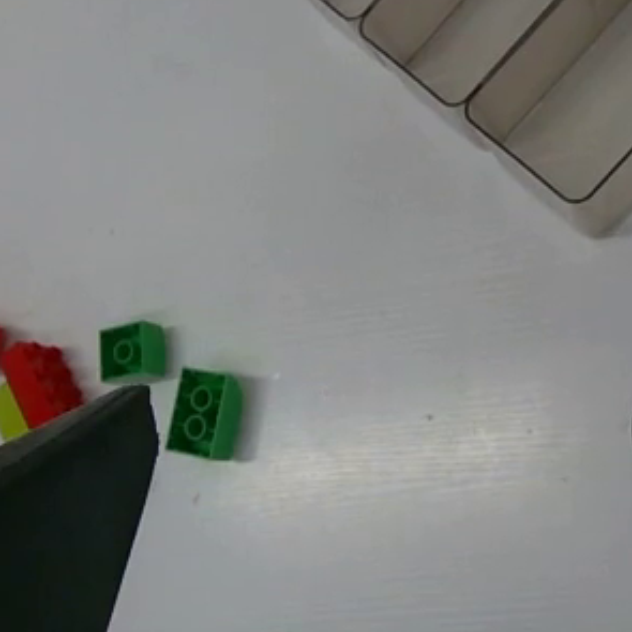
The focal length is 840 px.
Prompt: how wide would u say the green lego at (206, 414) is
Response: 38 millimetres

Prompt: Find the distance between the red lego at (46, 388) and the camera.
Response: 492 millimetres

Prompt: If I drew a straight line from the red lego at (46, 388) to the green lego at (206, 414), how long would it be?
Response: 107 millimetres

